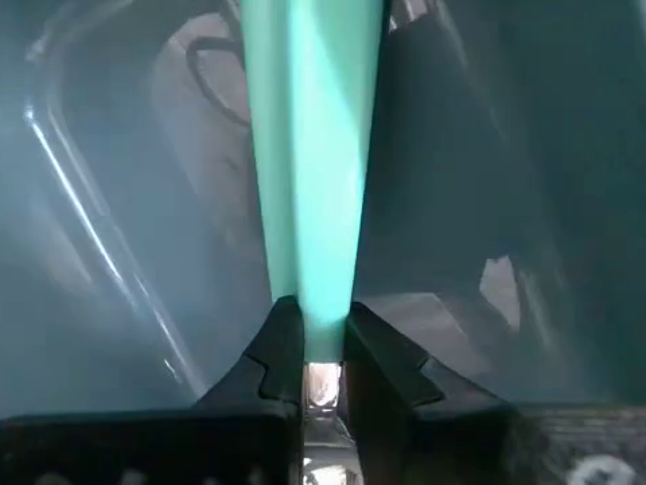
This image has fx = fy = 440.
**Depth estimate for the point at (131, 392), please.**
14.8 centimeters.

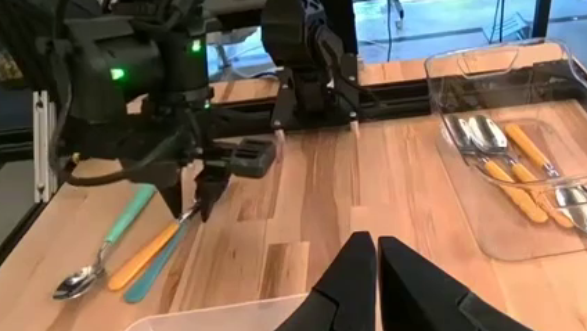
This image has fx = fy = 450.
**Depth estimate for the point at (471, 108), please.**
60.6 centimeters.

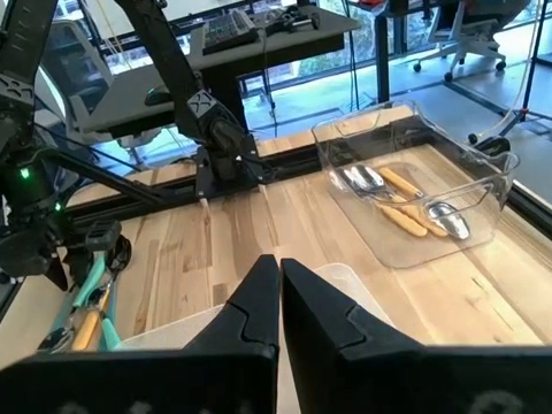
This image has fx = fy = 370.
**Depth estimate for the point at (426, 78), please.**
326.1 centimeters.

